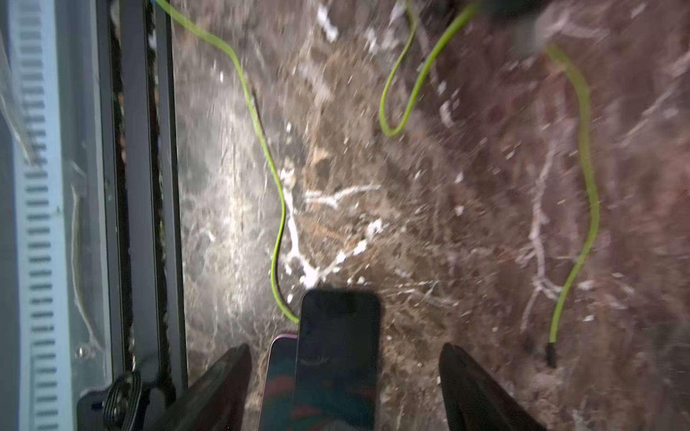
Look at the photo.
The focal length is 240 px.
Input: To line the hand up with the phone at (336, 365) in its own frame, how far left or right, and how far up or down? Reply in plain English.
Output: To center the phone at (336, 365) on the tool axis, the gripper moves 0.6 centimetres to the left and 11.7 centimetres down.
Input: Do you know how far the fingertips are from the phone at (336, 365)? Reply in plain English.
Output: The separation between the fingertips and the phone at (336, 365) measures 14.1 centimetres.
